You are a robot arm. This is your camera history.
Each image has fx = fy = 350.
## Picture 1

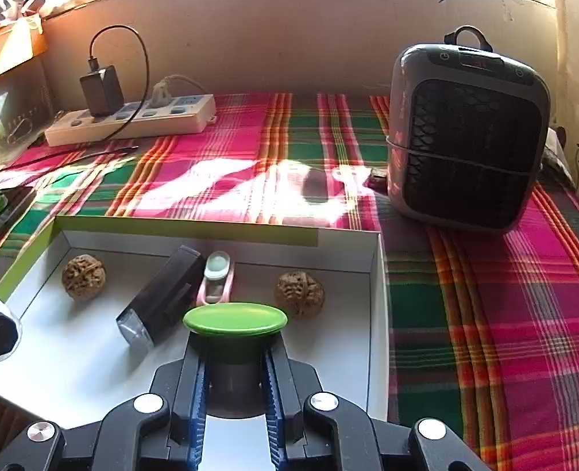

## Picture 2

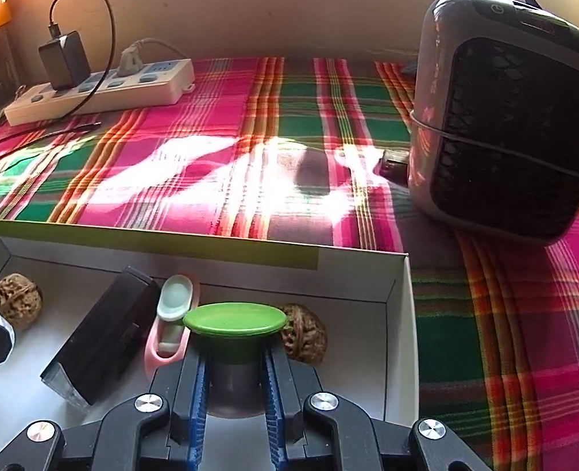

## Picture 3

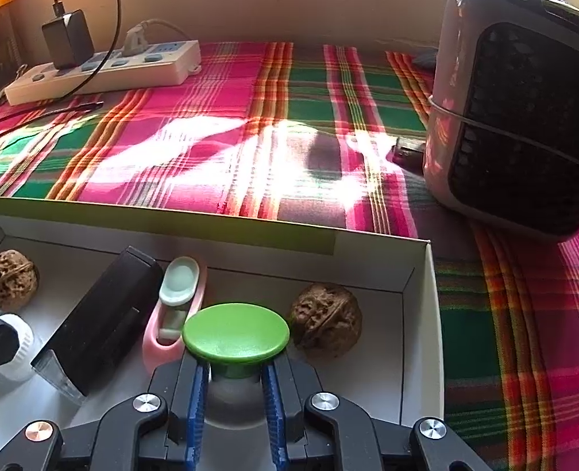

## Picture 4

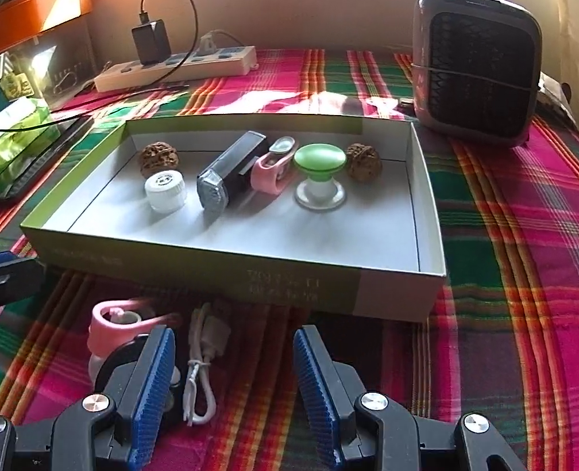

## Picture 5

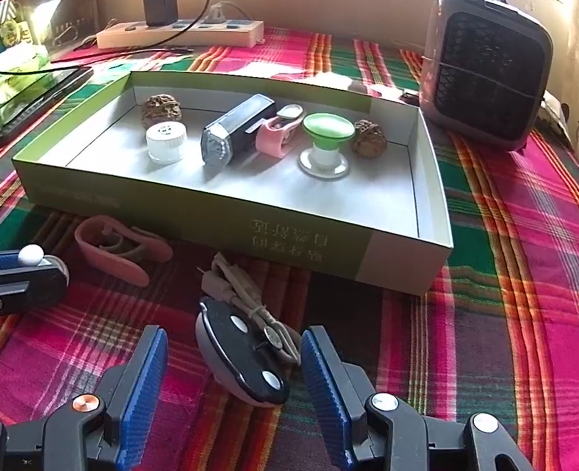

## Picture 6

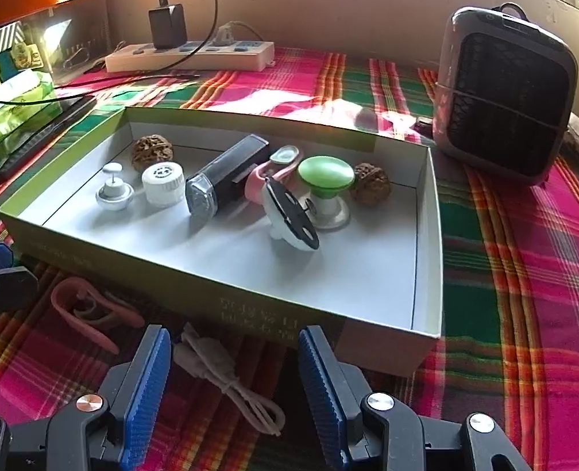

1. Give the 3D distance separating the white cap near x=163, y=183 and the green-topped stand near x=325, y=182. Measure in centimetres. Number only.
9.9
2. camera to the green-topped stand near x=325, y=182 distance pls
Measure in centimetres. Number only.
19.2
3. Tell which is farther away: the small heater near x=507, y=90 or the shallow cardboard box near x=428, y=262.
small heater
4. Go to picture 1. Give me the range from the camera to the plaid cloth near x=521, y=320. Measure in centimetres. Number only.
19.6
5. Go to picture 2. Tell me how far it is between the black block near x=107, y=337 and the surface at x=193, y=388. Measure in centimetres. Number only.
6.6
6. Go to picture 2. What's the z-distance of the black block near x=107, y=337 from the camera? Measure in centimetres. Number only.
12.5
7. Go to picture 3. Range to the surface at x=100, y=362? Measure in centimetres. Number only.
11.3
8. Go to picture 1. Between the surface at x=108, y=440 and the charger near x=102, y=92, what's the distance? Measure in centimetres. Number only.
46.2
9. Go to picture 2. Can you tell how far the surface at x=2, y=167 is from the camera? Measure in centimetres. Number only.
27.0
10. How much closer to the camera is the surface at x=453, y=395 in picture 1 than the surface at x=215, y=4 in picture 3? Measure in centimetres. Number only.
22.6
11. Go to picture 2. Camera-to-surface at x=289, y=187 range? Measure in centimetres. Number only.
22.7
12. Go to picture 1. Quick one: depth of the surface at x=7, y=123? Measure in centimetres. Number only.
43.7
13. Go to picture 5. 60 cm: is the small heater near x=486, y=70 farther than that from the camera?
No.
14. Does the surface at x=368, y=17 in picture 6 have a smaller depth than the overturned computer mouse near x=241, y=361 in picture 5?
No.
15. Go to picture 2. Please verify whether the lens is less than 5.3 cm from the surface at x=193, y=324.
No.
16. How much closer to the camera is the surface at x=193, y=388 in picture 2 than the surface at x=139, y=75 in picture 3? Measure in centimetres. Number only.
22.1
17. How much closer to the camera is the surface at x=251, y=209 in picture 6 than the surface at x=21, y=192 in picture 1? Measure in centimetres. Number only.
9.5
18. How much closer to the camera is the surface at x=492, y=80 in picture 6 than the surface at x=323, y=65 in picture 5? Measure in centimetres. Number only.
17.9
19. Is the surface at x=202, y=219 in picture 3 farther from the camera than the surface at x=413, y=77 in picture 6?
No.
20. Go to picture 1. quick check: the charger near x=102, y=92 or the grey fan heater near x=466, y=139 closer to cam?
grey fan heater
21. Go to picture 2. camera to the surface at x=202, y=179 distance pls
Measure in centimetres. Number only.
23.5
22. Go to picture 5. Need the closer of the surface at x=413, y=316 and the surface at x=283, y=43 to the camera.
surface at x=413, y=316
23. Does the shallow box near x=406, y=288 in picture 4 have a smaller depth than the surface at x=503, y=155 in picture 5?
Yes.
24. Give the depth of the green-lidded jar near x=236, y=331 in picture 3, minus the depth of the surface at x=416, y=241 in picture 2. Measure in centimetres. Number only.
-9.0
